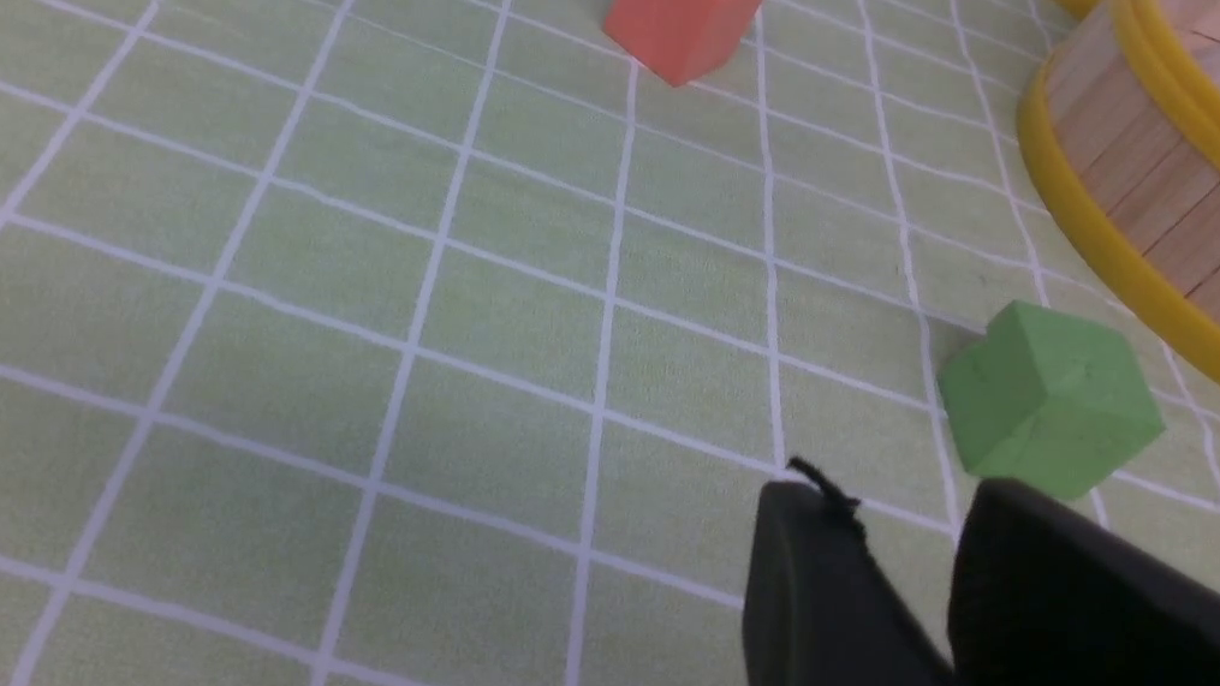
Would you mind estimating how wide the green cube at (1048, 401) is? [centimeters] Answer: 5.6 cm
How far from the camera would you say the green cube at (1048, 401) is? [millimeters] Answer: 281 mm
